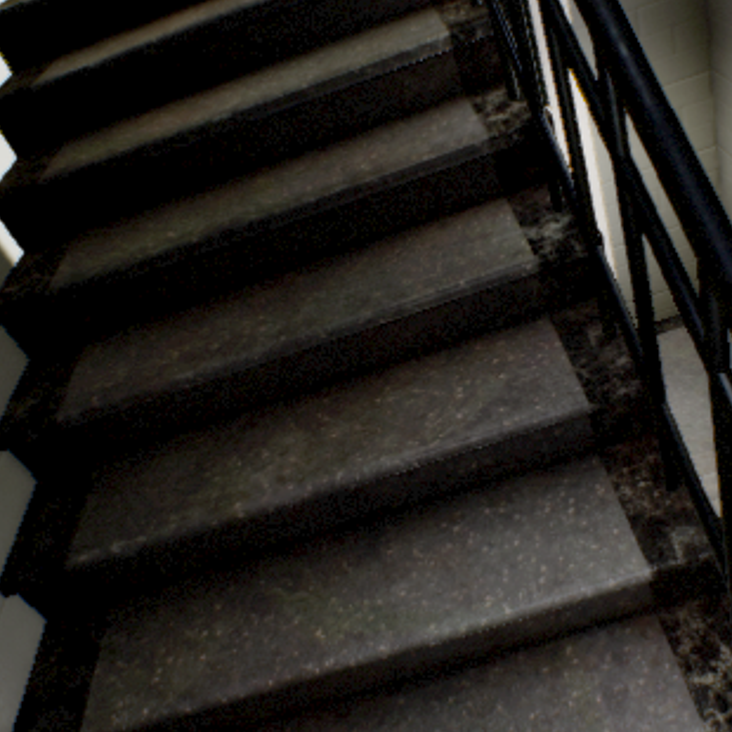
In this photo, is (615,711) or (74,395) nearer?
(615,711)

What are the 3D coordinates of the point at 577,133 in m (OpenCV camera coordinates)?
(0.39, -0.42, 1.34)

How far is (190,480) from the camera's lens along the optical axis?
1775 mm

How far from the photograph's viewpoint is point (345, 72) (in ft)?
6.49

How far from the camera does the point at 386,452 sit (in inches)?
63.5

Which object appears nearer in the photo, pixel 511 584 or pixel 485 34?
pixel 511 584

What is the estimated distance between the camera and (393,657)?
5.03ft

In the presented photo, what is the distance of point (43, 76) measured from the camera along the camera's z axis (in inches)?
91.2

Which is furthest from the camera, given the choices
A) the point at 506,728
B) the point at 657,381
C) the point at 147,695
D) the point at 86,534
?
the point at 86,534

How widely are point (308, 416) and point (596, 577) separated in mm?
747

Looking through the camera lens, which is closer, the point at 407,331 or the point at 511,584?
the point at 511,584

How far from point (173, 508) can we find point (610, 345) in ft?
3.38

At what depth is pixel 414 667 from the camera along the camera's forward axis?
61.4 inches

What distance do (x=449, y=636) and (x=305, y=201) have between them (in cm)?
106

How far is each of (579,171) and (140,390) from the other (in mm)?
1101

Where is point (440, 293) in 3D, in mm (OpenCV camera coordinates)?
(175, -162, 1692)

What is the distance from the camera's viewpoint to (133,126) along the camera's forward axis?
2.24m

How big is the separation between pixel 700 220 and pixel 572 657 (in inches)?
40.2

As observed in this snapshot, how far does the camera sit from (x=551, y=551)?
1.49 m

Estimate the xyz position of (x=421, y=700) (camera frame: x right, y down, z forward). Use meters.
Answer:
(0.12, 0.68, 1.54)

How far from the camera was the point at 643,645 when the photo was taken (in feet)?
4.77

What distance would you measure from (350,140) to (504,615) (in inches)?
51.5

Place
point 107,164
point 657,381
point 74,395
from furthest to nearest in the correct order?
point 107,164
point 74,395
point 657,381
